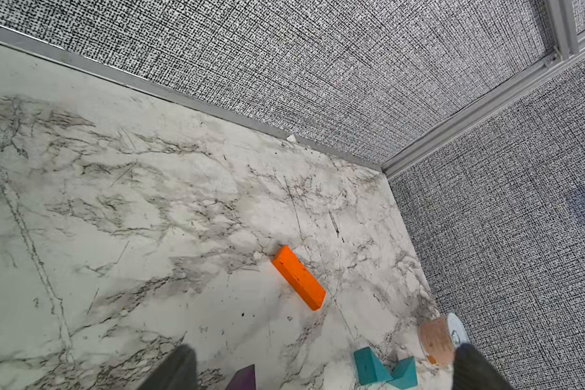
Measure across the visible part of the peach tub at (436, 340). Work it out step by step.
Real span ≈ 7.9 cm
Edge pixels: (423, 349), (465, 330)
Apparent span = √((465 − 423)² + (349 − 330)²) = 46 px
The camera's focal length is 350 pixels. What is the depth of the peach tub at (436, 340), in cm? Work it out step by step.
Depth = focal length × real span / apparent span = 350 × 7.9 / 46 = 60.1 cm
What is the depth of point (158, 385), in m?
0.078
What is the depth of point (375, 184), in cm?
80.3
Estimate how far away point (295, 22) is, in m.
0.479
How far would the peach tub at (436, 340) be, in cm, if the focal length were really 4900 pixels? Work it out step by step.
Depth = focal length × real span / apparent span = 4900 × 7.9 / 46 = 841.5 cm
